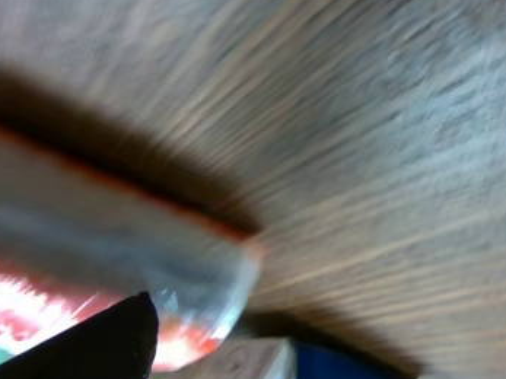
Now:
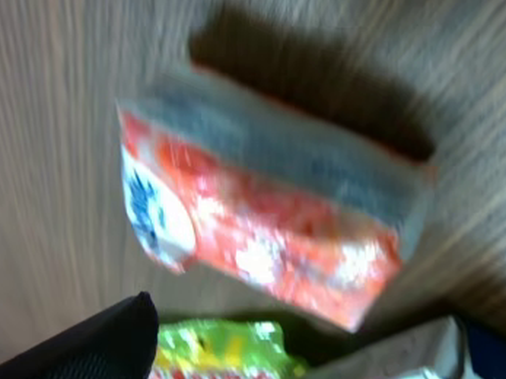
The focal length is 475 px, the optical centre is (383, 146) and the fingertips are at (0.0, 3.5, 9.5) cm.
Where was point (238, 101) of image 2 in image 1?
[28, 174]
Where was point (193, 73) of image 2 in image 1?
out of view
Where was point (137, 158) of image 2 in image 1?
out of view
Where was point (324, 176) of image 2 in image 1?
[134, 271]
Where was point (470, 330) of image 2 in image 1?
[301, 352]
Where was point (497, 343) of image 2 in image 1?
[328, 355]
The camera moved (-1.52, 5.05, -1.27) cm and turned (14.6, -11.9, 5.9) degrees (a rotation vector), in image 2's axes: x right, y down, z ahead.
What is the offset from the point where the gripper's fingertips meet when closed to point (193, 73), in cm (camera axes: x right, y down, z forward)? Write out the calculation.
In image 1: out of view, so can't triangulate
Estimated depth ≈ 11.4 cm
Right of the camera = (x − centre x) × depth / focal length = (193 − 383) × 11.4 / 475 = -4.6 cm
Down from the camera = (y − centre y) × depth / focal length = (73 − 146) × 11.4 / 475 = -1.8 cm
Offset = (right, down, depth) − fingertips = (-4.6, -1.8, 11.4) − (0.0, 3.5, 9.5) = (-4.6, -5.3, 1.9) cm
Is that point where the fingertips would close? no
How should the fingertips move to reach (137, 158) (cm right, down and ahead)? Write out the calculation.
In image 1: out of view, so can't triangulate
Estimated depth ≈ 10.7 cm
Right of the camera = (x − centre x) × depth / focal length = (137 − 383) × 10.7 / 475 = -5.5 cm
Down from the camera = (y − centre y) × depth / focal length = (158 − 146) × 10.7 / 475 = 0.3 cm
Offset = (right, down, depth) − fingertips = (-5.5, 0.3, 10.7) − (0.0, 3.5, 9.5) = (-5.5, -3.2, 1.2) cm
Is that point where the fingertips would close? no
